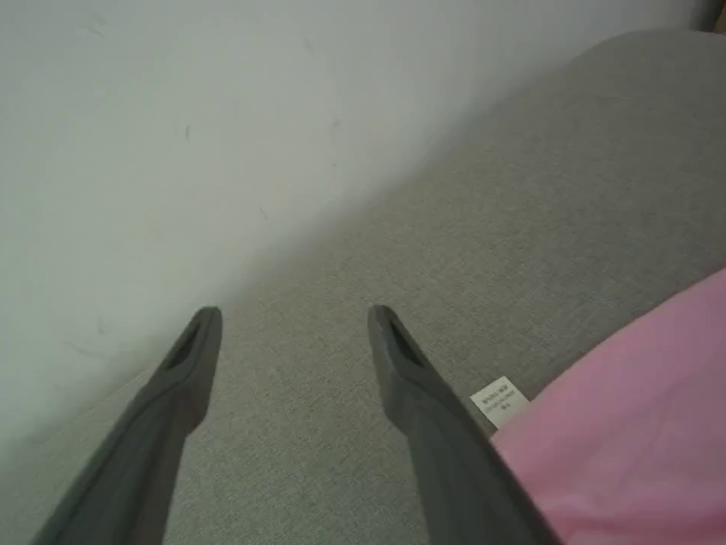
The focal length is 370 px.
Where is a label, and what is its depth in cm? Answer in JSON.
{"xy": [501, 402], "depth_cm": 22.8}
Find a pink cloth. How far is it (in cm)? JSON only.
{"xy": [649, 445], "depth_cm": 18.3}
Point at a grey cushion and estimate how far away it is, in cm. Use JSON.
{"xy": [612, 186], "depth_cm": 30.4}
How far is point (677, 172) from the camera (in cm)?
29.0
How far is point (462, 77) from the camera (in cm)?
46.7
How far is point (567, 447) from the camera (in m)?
0.194
